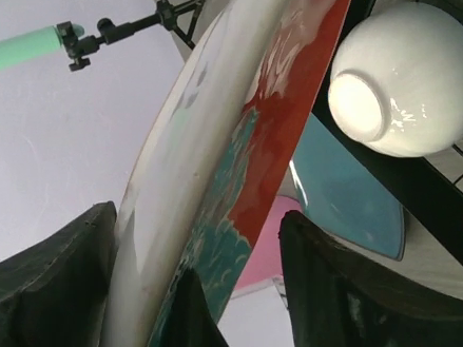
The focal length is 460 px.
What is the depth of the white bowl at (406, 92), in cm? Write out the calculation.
Physical size ≈ 10.6 cm
Edges: (364, 21), (447, 146)
Apparent size = sqrt((447 - 364)^2 + (146 - 21)^2) = 150 px
Distance = focal length * physical size / apparent size = 460 * 10.6 / 150 = 32.5 cm
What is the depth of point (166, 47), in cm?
89.0
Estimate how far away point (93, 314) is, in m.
0.117
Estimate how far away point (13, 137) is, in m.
0.784
